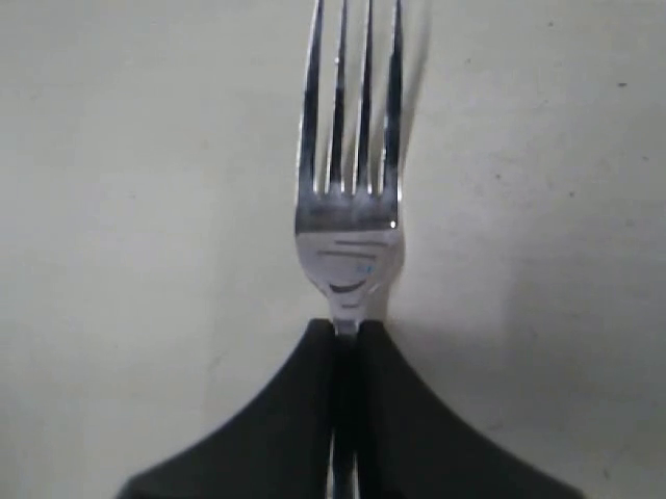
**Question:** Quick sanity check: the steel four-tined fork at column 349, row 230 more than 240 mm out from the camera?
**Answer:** Nope.

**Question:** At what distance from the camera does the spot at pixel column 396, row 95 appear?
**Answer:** The camera is 12.8 cm from the spot at pixel column 396, row 95.

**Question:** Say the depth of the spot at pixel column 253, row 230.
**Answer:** Maybe 14.5 cm.

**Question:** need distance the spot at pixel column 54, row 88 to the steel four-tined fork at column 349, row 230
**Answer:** Just about 12.6 cm.

